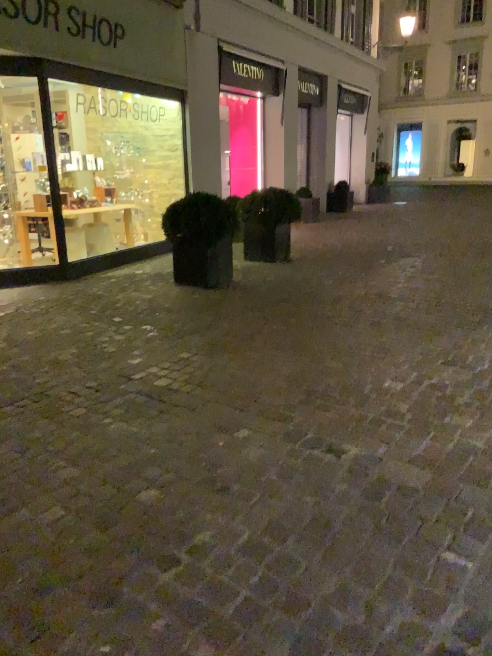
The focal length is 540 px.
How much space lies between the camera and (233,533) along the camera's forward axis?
2.06 metres

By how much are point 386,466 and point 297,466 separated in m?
0.41

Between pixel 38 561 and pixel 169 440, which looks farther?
pixel 169 440

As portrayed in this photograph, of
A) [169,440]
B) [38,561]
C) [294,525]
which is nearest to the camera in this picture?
[38,561]

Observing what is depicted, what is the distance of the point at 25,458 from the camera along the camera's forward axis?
8.68 ft

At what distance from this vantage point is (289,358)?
3.85 m

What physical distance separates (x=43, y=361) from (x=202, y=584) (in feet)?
8.49

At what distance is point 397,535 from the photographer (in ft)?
6.68

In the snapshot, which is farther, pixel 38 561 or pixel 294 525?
pixel 294 525

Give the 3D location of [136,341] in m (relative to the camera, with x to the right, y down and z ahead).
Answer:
(-0.87, 0.16, 4.35)

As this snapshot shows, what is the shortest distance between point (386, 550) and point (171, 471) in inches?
39.6

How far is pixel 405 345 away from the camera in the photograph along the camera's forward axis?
4.04m

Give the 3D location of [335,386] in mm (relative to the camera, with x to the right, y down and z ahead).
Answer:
(560, 408, 3357)

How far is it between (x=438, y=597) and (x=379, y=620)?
0.73 feet

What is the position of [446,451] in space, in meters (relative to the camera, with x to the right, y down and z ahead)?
(0.96, 0.62, 2.61)

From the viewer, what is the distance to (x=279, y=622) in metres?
1.65

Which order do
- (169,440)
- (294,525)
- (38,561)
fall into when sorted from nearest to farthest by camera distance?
1. (38,561)
2. (294,525)
3. (169,440)

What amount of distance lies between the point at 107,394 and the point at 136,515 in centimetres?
130

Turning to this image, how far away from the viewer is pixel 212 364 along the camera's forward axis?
382 centimetres

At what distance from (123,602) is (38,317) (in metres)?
3.70

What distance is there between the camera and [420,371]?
356 cm

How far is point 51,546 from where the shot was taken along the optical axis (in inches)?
79.1
